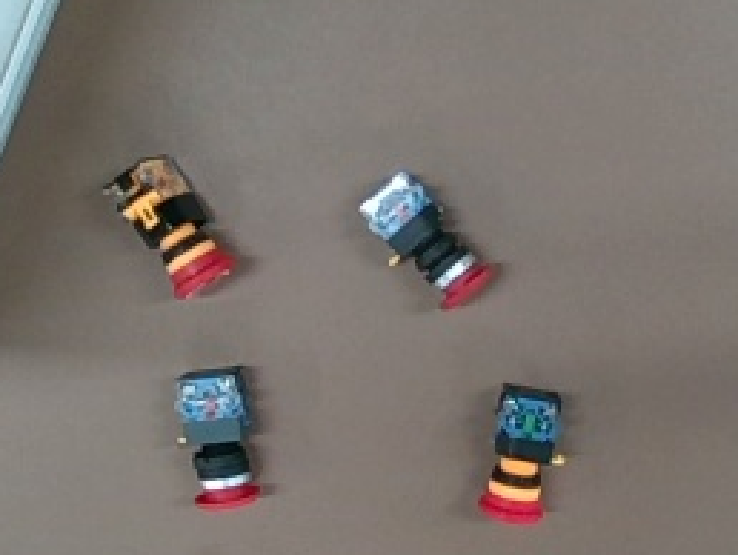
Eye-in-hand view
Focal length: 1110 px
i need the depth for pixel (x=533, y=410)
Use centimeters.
62.1 cm.
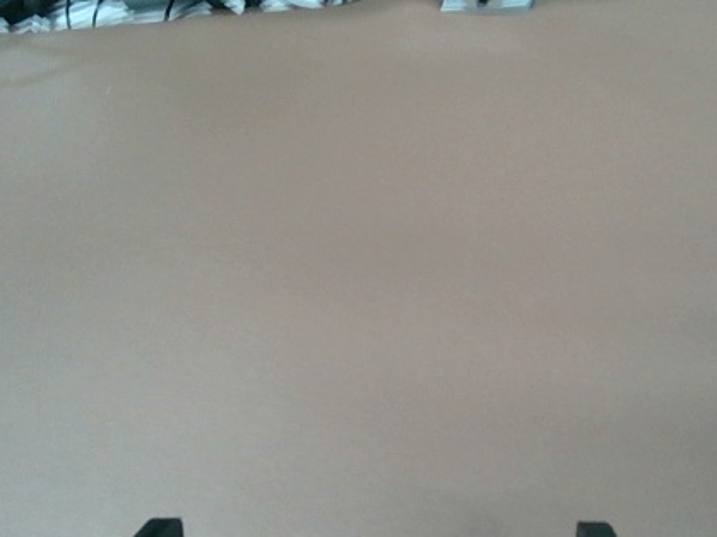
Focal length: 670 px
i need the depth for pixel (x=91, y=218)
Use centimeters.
54.8 cm.
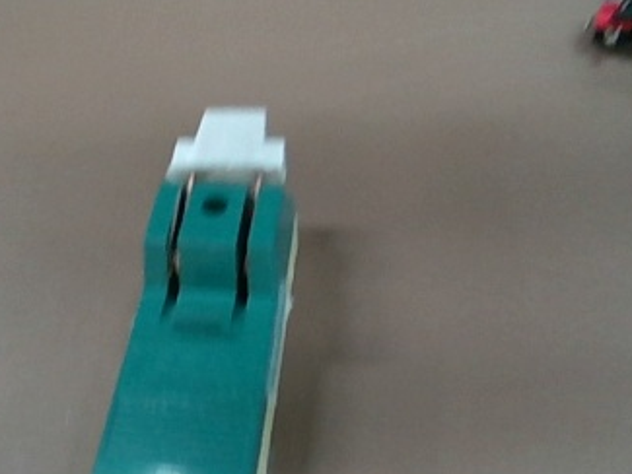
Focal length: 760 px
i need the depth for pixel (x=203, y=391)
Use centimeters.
20.8 cm.
